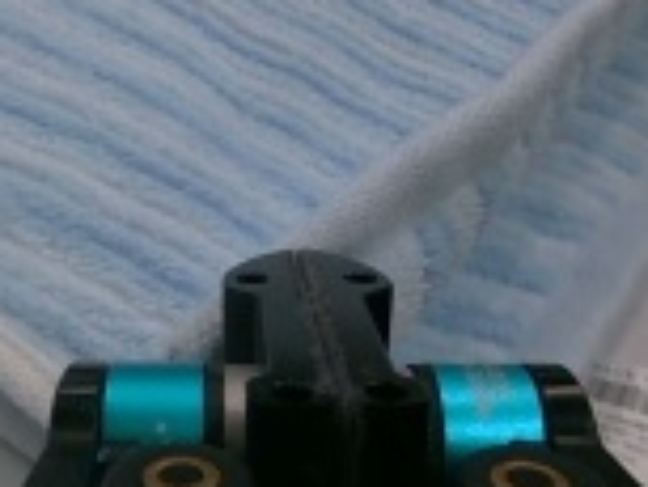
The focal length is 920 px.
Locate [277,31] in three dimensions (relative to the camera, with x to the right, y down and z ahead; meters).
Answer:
(-0.012, -0.050, 0.219)

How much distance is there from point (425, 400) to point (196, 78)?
0.437 ft

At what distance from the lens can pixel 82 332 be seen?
0.136 m

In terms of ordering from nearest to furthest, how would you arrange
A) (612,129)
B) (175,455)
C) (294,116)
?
(175,455), (294,116), (612,129)

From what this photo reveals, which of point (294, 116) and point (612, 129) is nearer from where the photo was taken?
point (294, 116)

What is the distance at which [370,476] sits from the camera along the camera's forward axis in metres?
0.080

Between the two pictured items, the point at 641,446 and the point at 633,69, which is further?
the point at 633,69

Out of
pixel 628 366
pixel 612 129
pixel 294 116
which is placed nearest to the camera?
pixel 628 366

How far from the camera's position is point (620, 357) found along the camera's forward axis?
0.177m

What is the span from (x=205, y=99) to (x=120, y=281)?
57 mm

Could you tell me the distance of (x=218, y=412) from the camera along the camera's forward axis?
84 mm

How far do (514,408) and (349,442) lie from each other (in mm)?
17

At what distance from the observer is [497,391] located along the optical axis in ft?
0.286

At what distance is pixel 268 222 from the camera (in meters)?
0.173

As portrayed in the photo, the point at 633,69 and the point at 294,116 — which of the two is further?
the point at 633,69

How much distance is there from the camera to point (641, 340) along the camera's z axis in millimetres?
182

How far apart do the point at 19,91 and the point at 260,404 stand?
0.125 metres

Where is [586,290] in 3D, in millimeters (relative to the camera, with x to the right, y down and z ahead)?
(50, 9, 187)

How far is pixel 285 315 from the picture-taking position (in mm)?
97

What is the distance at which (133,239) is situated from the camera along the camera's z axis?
16.0cm

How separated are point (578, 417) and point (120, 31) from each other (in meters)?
0.150

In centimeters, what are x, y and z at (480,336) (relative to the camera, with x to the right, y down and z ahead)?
(2.8, 1.7, 17.0)

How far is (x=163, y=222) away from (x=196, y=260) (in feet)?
0.035
